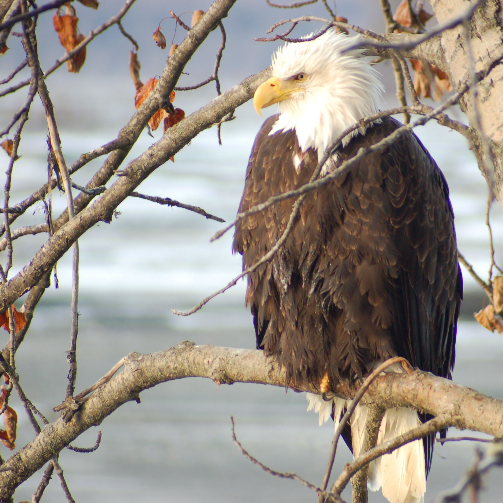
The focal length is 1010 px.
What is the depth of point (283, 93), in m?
1.69
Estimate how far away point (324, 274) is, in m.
1.60
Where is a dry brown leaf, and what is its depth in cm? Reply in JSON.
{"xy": [70, 38], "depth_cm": 149.0}
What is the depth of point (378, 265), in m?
1.60
